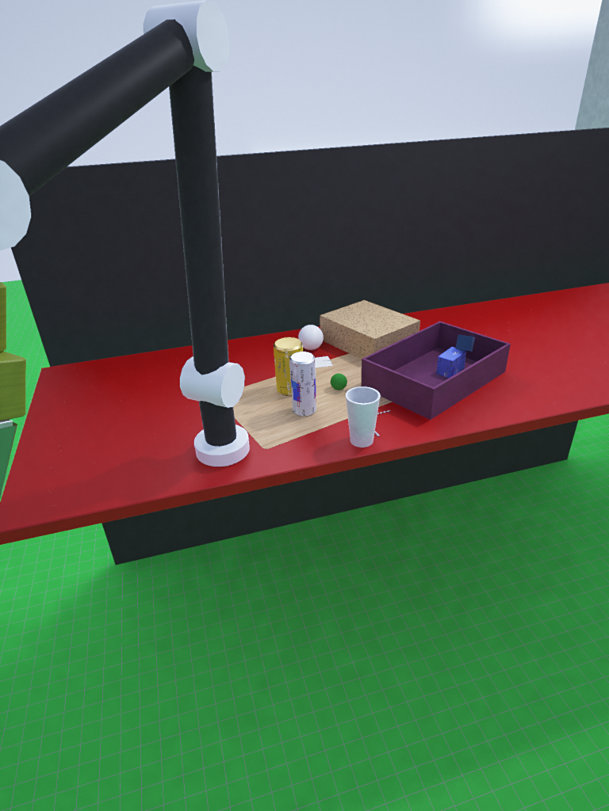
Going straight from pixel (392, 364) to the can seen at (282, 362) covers 0.29 meters.
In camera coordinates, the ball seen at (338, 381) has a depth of 1.20 meters.
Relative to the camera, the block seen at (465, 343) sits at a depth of 1.25 meters.
